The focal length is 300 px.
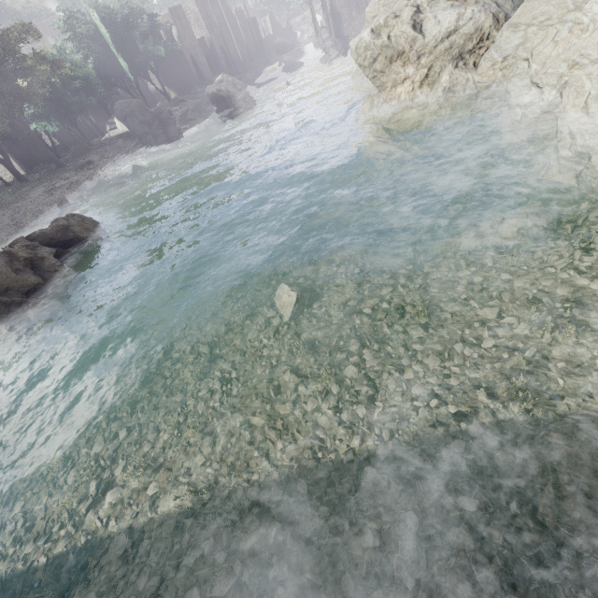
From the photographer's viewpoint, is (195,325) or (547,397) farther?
(195,325)

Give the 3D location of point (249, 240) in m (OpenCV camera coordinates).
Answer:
(-1.38, -1.64, 8.39)

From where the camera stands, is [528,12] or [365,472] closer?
[365,472]

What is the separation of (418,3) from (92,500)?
13284 mm

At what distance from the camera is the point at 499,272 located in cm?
436

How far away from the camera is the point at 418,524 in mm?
2645

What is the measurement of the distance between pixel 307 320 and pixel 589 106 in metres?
5.85

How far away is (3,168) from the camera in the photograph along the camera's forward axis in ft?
127

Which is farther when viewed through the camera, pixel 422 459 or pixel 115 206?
pixel 115 206

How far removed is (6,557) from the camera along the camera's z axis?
4.16 m

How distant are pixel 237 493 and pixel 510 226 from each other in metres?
5.59

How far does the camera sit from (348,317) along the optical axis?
190 inches

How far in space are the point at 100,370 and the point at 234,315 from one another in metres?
3.41

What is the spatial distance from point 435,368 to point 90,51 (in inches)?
1924

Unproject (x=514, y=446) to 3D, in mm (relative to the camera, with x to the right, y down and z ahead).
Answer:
(2010, 1374, 2791)

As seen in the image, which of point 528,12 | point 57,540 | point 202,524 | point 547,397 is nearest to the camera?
point 547,397

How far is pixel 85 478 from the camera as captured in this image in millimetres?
4594

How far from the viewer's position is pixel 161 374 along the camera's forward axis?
560 cm

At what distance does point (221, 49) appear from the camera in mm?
58094

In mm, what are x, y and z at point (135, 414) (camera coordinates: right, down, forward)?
(-2815, 1981, 5133)

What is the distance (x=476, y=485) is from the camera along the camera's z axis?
8.84 ft

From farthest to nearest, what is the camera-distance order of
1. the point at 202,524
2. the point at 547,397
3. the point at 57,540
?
the point at 57,540
the point at 202,524
the point at 547,397

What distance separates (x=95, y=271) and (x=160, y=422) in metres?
7.47
